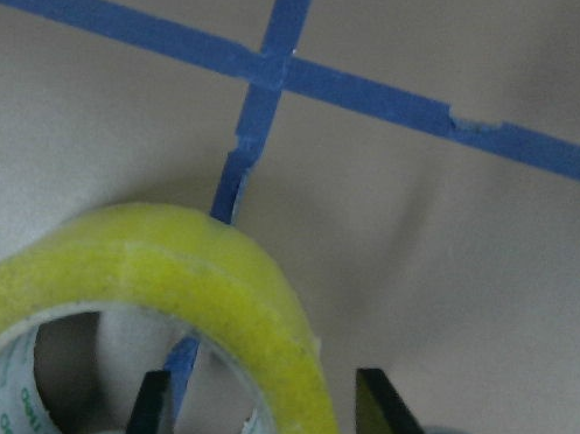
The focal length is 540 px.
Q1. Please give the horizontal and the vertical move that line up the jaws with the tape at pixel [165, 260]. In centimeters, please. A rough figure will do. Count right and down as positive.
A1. -2, -5

